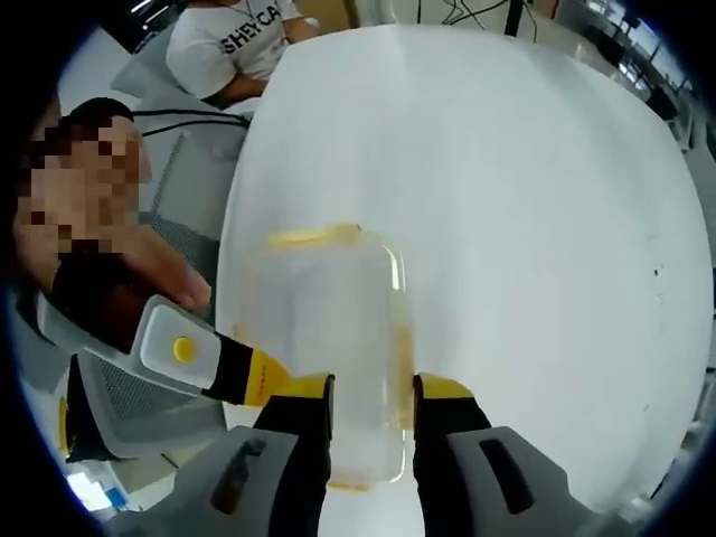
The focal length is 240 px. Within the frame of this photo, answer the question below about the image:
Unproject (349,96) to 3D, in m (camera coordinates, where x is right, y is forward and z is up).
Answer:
(-0.022, 0.239, 0.222)

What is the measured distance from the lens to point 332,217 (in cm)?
21.5

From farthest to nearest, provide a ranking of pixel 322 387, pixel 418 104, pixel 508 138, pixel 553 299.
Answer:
pixel 418 104
pixel 508 138
pixel 553 299
pixel 322 387

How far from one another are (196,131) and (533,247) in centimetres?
41.6

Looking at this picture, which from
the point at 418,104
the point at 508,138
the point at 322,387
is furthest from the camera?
the point at 418,104

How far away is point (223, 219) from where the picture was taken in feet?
0.847

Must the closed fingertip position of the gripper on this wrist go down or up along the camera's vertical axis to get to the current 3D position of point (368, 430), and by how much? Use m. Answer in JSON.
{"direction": "down", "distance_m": 0.088}

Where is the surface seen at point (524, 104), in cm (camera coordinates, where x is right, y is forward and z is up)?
(20.7, 20.0, 22.1)

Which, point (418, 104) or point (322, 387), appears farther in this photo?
point (418, 104)

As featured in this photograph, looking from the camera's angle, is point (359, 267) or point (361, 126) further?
point (361, 126)

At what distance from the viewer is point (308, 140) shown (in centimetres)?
23.7

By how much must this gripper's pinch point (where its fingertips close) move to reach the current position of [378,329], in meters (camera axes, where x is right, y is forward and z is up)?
(-0.001, 0.066, 0.008)

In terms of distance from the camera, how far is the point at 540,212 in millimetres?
182

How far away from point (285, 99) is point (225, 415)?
43.1cm

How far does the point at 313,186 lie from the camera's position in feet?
0.738

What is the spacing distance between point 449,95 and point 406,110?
6.4 cm

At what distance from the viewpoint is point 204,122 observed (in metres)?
0.217

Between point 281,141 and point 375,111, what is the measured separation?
11.9 cm

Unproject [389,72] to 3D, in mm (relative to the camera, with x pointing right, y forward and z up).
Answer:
(32, 238, 275)

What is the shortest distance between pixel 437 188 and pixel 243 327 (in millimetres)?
236

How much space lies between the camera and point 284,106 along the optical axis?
258 millimetres

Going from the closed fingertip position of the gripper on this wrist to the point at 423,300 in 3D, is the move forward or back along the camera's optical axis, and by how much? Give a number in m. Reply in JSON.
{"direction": "forward", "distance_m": 0.064}

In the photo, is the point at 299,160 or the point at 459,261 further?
the point at 299,160

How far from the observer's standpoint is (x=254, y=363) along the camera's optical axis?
0.078 m

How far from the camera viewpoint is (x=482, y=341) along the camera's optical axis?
17.8 centimetres

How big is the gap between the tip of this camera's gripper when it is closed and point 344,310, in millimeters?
83

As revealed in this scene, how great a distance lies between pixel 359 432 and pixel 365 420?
0.016 meters
